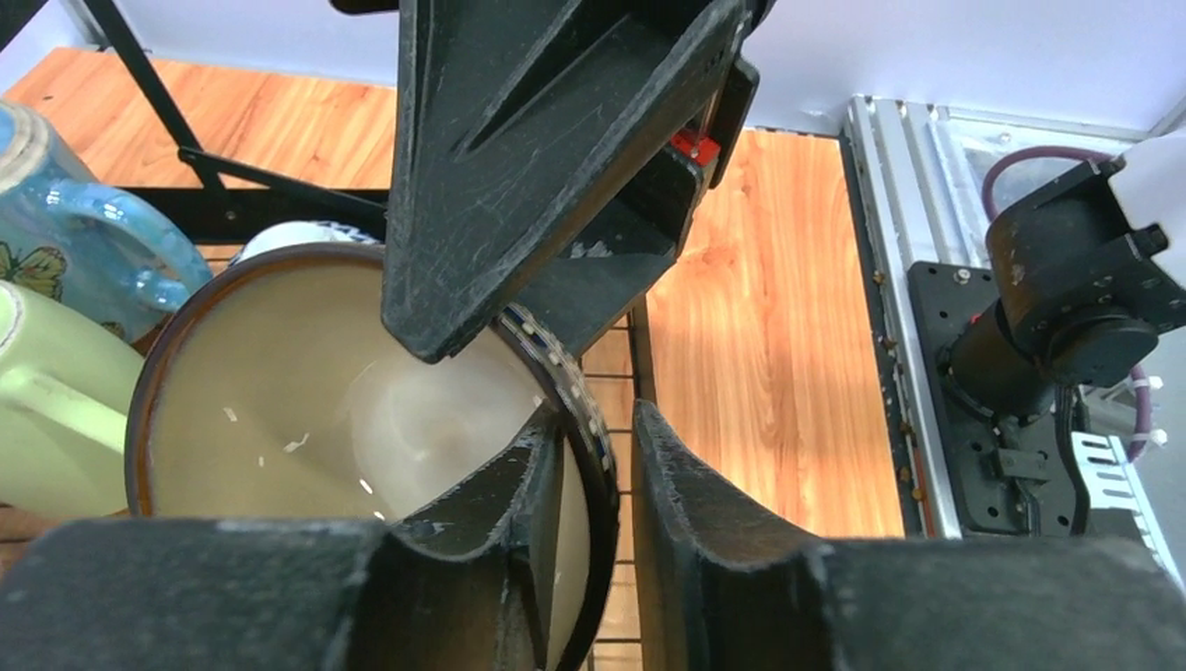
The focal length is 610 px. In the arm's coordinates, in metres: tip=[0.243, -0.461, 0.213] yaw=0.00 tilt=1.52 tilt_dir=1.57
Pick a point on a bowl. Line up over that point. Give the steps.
Bowl: at (308, 406)
Going straight down, the gripper lands at: (593, 601)
Gap right in the picture: about -0.077 m
Gap up in the picture: about 0.007 m
Picture right, in the arm's axes = (cos(yaw), sin(yaw)) = (cos(0.00), sin(0.00)) = (1.000, 0.000)
Picture up, in the arm's axes = (-sin(yaw), cos(yaw)) = (0.000, 1.000)
Move = gap right * picture right + gap up * picture up = -0.077 * (1.000, 0.000) + 0.007 * (0.000, 1.000) = (-0.077, 0.007) m
New position = tip + move = (0.243, -0.461) + (-0.077, 0.007) = (0.166, -0.454) m
Length of the move = sqrt((-0.077)^2 + 0.007^2) = 0.077 m
Already lined up (within 0.02 m)? 0.077 >= 0.02, so no
